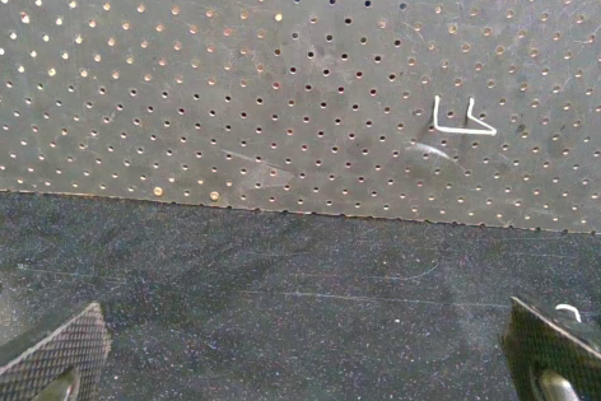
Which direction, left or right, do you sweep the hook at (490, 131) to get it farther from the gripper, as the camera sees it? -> Right.
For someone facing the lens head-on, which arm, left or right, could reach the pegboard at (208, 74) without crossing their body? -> Right.
